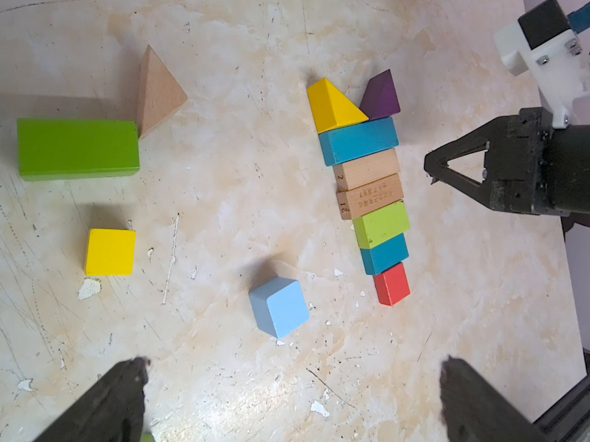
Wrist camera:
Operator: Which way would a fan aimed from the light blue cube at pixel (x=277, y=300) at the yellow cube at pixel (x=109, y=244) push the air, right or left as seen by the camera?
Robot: left
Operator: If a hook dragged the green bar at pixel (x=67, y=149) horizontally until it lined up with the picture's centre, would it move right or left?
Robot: right
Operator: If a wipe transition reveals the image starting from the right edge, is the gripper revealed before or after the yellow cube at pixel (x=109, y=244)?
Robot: before
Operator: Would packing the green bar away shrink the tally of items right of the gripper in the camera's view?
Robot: no
